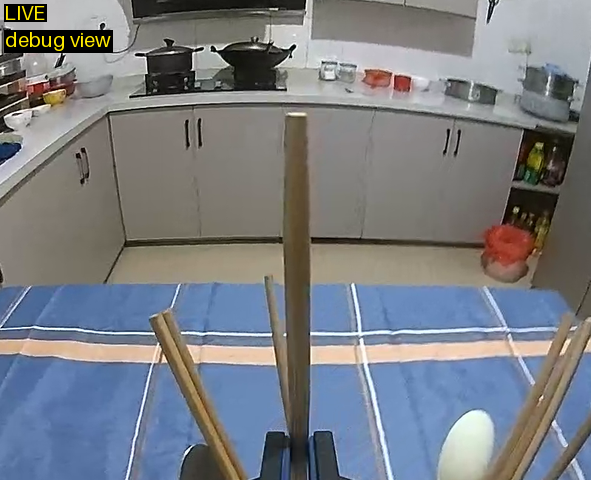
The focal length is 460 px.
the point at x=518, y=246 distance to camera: 2.1 m
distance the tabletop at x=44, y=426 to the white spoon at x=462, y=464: 0.4 m
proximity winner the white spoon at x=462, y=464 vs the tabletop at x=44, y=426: the white spoon
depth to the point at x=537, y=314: 0.5 m
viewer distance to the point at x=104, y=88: 2.1 m
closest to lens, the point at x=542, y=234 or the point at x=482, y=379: the point at x=482, y=379
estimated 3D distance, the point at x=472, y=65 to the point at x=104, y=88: 2.0 m
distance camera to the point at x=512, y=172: 2.2 m
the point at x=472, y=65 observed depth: 2.4 m
